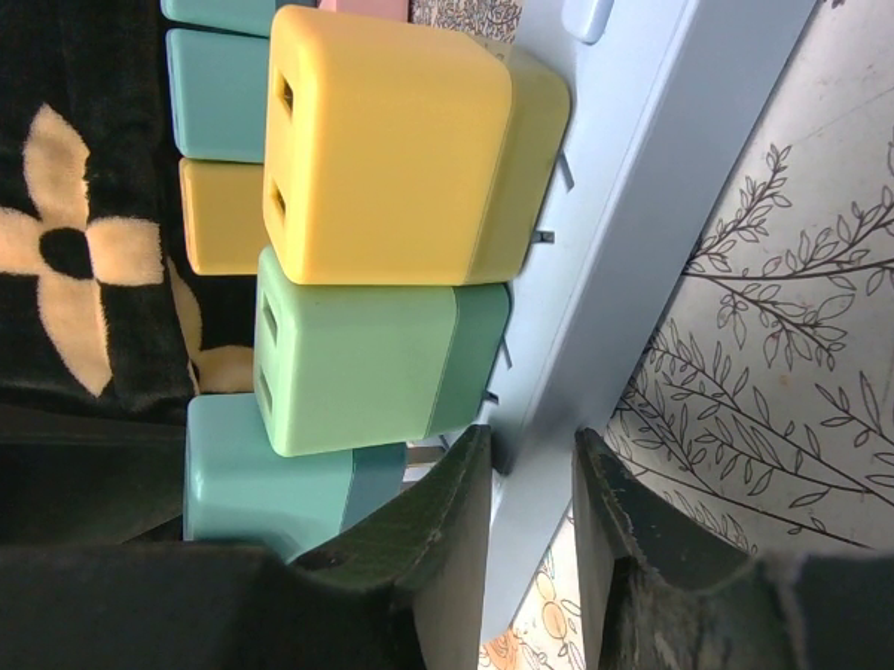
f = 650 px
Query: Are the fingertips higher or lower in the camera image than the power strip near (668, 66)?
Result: Lower.
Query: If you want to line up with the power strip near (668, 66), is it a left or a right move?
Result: Right.
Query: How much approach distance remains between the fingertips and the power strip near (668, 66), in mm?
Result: 12 mm.
